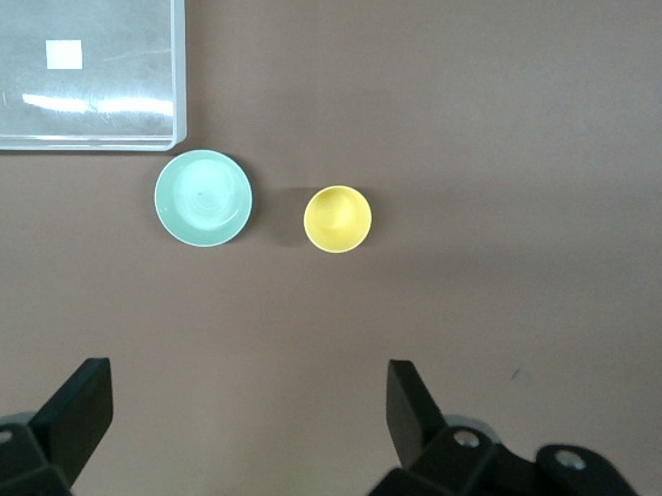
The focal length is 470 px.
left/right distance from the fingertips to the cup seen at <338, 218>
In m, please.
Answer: From here, 0.086 meters to the right.
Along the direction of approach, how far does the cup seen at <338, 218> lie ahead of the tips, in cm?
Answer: Approx. 43.9 centimeters.
